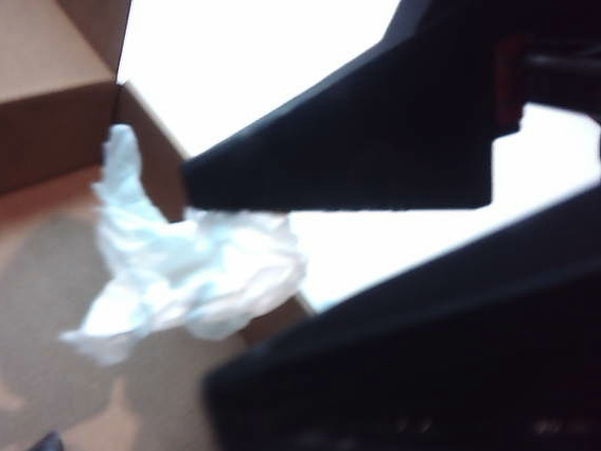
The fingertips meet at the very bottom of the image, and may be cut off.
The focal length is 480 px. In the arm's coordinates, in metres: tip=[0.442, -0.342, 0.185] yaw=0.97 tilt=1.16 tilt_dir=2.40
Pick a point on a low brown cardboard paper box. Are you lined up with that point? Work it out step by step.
Low brown cardboard paper box: at (24, 98)
Where the gripper would land if it went straight down: (223, 448)
Offset right in the image ≈ -0.088 m
Offset up in the image ≈ 0.159 m
Image right, in the arm's axes = (cos(yaw), sin(yaw)) = (cos(0.97), sin(0.97)) = (0.565, 0.825)
Image up, in the arm's axes = (-sin(yaw), cos(yaw)) = (-0.825, 0.565)
Move = offset right × image right + offset up × image up = -0.088 × (0.565, 0.825) + 0.159 × (-0.825, 0.565) = (-0.181, 0.017) m
Target = tip + move = (0.442, -0.342) + (-0.181, 0.017) = (0.261, -0.325) m
Length of the move = √((-0.181)² + 0.017²) = 0.182 m
Lined up (within 0.02 m)? 0.182 ≥ 0.02, so no
